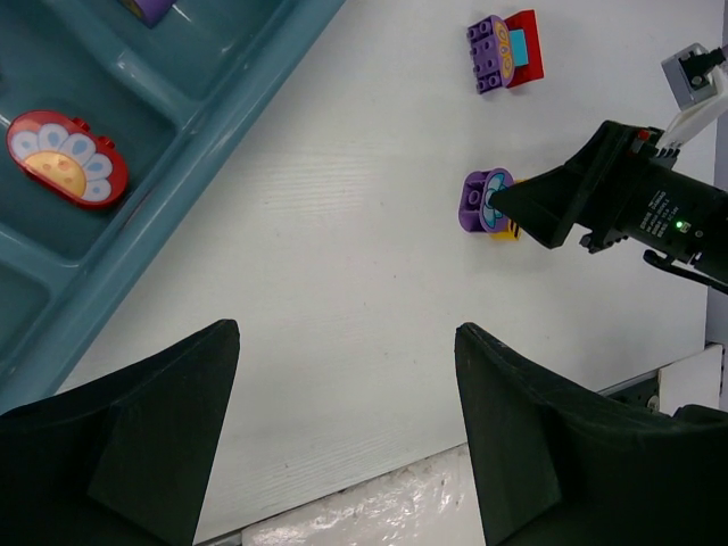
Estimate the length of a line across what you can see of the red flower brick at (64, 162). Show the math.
Real size ≈ 4.2 cm
Edges: (49, 188), (87, 125)
Size in pixels = √((87 − 49)² + (188 − 125)²) = 74 px
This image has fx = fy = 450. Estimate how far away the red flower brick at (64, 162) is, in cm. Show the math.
Depth = focal length × real size / size in pixels = 450 × 4.2 / 74 = 25.5 cm
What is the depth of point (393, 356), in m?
0.422
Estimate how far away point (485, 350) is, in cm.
11.3
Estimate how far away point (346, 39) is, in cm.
36.6
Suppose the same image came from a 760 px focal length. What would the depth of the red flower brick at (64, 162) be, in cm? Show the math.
Depth = focal length × real size / size in pixels = 760 × 4.2 / 74 = 43.1 cm
